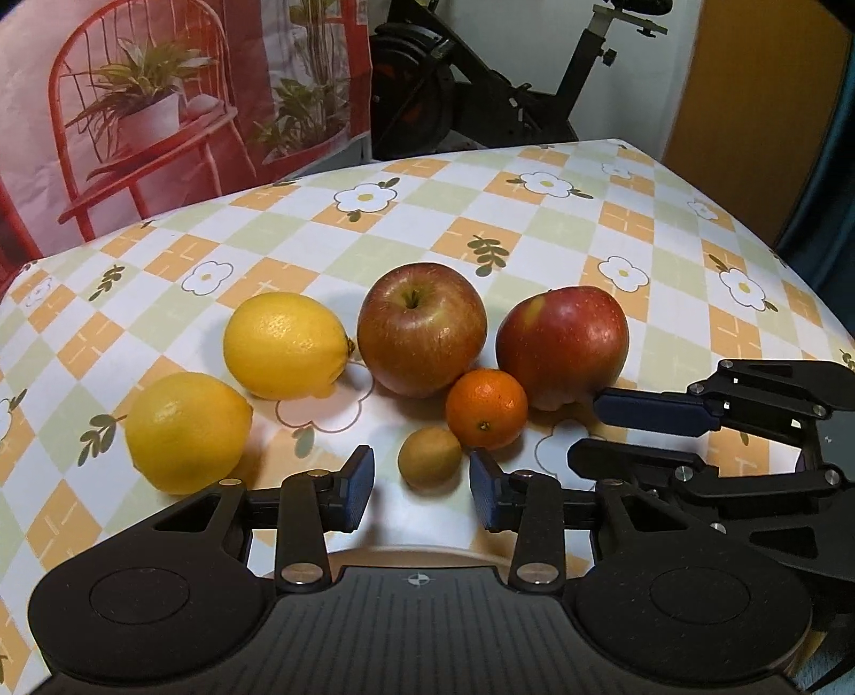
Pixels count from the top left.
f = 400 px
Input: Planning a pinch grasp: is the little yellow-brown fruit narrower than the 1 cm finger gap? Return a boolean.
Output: false
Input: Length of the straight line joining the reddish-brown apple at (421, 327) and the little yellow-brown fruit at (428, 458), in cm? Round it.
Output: around 6 cm
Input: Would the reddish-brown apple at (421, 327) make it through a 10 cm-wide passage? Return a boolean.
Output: true
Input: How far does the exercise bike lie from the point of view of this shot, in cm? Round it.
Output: around 99 cm
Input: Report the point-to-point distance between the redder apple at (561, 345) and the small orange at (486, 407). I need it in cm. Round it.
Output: around 4 cm
